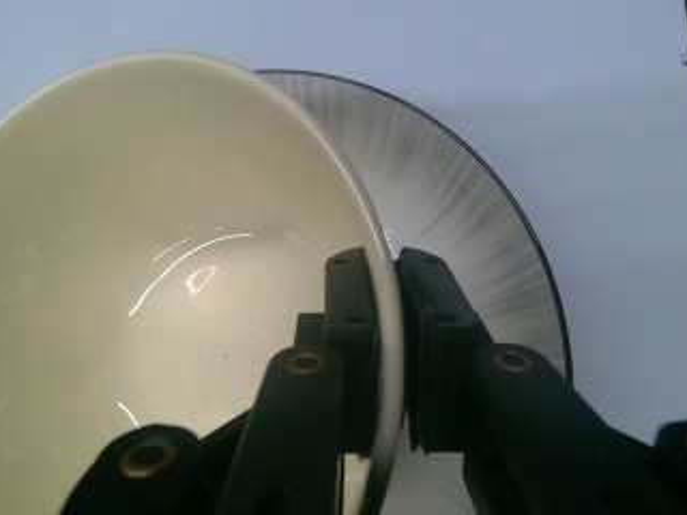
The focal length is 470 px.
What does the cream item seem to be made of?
It seems to be made of glazed ceramic.
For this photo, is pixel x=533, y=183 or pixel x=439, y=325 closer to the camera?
pixel x=439, y=325
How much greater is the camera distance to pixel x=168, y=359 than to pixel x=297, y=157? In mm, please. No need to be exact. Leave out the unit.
50
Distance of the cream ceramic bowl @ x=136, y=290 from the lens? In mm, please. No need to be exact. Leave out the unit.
166
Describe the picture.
A black gripper holds the edge of a cream bowl above a grey-streaked round plate with a dark rim on a pale surface.
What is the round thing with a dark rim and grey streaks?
A plate
